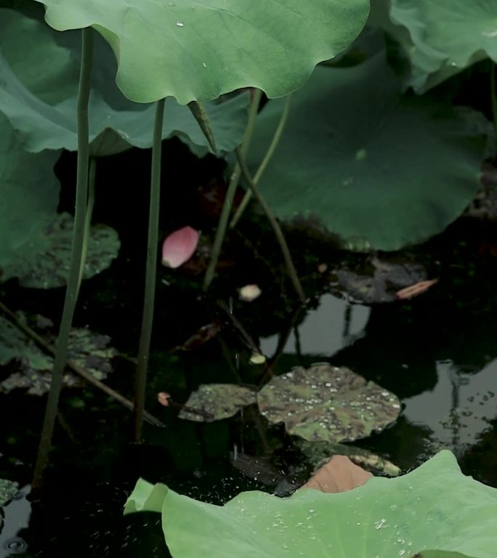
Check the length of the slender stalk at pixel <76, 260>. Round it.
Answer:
Roughly 0.7 meters at its longest.
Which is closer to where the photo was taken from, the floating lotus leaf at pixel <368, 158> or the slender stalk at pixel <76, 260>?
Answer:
That would be the slender stalk.
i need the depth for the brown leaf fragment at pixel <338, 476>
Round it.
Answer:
2.2 meters, roughly.
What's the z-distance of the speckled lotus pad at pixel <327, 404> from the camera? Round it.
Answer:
I'd say 2.4 meters.
